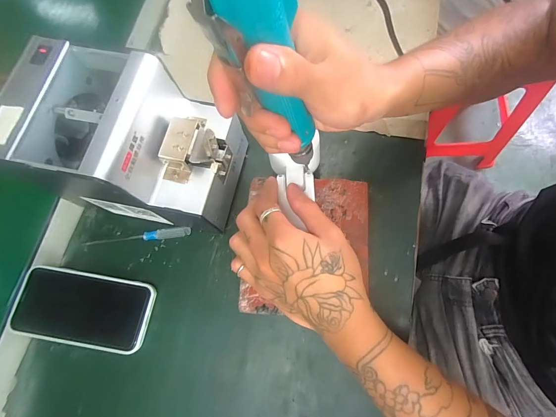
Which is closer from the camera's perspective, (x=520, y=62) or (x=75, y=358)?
(x=520, y=62)

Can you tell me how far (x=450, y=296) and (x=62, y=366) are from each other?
19.18 inches

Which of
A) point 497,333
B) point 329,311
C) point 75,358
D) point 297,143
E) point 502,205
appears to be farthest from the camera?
point 502,205

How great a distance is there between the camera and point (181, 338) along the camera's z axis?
0.354 meters

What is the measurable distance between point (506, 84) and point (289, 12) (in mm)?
277

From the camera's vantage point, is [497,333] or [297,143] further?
[497,333]

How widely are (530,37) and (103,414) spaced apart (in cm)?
56.7

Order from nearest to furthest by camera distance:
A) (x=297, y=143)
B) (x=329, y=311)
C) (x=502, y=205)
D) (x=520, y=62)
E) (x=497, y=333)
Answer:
(x=297, y=143) < (x=329, y=311) < (x=520, y=62) < (x=497, y=333) < (x=502, y=205)

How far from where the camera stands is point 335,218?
0.330m

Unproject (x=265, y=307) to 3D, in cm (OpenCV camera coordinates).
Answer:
(-1.1, 9.8, 31.2)

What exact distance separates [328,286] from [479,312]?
310mm

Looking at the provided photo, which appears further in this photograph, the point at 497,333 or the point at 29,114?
the point at 497,333

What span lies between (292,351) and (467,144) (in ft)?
3.080

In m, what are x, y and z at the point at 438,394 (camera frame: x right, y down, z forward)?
(0.128, 0.149, 0.237)

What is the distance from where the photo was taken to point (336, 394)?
0.330 meters

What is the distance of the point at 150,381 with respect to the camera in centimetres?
34.6

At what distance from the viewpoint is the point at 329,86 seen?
0.188m

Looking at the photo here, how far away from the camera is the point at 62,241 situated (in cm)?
40.3

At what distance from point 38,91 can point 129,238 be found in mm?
172

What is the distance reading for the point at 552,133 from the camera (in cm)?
108.0

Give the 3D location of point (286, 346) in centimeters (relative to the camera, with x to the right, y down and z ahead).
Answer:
(1.1, 15.0, 33.9)

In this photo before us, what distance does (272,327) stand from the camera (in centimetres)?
34.3

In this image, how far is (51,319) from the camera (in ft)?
1.193
